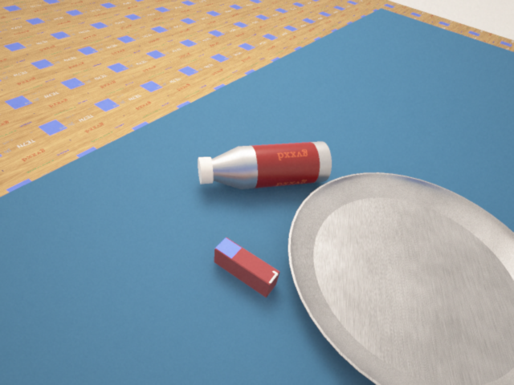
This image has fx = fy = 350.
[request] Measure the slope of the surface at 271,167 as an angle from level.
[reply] 52 degrees.
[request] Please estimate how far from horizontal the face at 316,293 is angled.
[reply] 24 degrees.
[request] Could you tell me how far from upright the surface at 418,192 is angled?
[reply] 63 degrees.
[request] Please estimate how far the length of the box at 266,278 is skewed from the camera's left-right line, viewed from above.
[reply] 34 degrees.
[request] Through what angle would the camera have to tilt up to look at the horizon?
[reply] 45 degrees.
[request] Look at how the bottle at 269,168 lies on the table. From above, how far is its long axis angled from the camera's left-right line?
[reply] 14 degrees.
